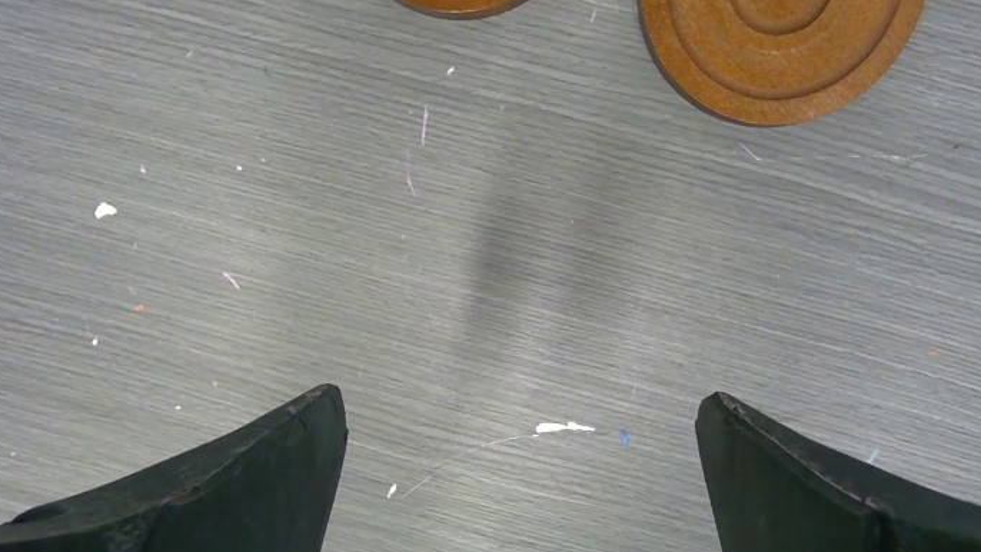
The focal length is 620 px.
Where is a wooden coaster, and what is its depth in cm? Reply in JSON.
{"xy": [772, 47], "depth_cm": 24.3}
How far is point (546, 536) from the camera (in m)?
0.301
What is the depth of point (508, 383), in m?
0.286
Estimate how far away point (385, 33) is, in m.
0.258
